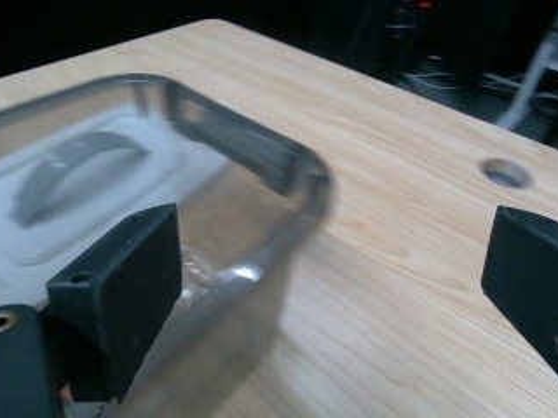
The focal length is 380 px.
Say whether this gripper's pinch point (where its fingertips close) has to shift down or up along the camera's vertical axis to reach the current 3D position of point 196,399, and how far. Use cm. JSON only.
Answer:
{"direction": "down", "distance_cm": 10.1}

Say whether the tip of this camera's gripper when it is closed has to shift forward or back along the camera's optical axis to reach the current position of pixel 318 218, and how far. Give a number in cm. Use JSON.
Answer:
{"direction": "forward", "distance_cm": 5.5}

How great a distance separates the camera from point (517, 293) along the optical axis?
7.8 cm

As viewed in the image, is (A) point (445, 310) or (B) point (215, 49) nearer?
(A) point (445, 310)

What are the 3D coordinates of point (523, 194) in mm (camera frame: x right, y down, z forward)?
(234, -14, 351)

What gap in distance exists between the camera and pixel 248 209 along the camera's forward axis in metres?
0.330

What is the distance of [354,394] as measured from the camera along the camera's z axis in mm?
220

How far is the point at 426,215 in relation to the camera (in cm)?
32.9

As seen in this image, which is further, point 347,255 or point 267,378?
point 347,255

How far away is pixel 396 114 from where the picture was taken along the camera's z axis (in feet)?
1.490

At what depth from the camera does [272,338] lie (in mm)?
244

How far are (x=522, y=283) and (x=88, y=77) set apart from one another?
0.553 meters

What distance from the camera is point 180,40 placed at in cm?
60.5

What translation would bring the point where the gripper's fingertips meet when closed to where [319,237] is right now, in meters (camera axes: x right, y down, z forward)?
(0.020, 0.017, 0.196)

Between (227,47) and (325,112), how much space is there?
23.2 cm

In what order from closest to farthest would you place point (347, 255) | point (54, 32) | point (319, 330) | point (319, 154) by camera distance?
1. point (319, 330)
2. point (347, 255)
3. point (319, 154)
4. point (54, 32)

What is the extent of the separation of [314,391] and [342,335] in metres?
0.041

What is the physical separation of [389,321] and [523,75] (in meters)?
2.140

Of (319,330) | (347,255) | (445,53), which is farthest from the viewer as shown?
(445,53)

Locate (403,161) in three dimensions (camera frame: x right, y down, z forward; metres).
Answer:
(0.128, -0.049, 0.385)

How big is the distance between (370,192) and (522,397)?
193mm

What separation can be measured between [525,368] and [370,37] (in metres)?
1.352

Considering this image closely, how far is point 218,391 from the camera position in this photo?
0.725 feet

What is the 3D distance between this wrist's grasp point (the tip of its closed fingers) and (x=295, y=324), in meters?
0.157

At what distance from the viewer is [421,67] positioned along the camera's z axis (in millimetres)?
2027

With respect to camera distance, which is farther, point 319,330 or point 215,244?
point 215,244

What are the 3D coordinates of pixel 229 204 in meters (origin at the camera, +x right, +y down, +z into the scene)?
(-0.043, -0.004, 0.333)
